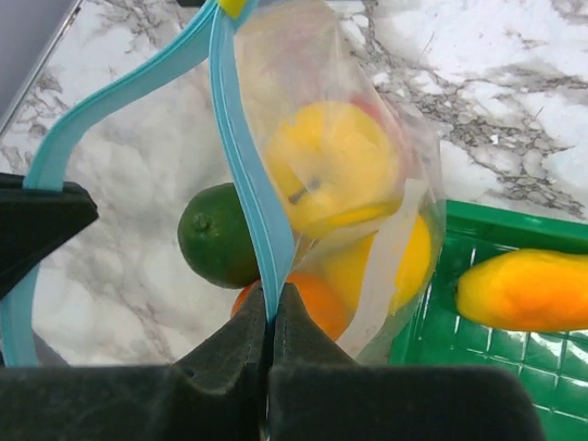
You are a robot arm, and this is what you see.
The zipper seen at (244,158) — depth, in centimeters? 11.4cm.
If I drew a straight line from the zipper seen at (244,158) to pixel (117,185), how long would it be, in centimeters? 37.1cm.
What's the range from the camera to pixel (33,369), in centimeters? 3.3cm.
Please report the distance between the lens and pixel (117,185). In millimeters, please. 443mm.
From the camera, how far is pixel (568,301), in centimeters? 27.1cm.
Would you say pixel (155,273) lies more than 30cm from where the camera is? Yes.
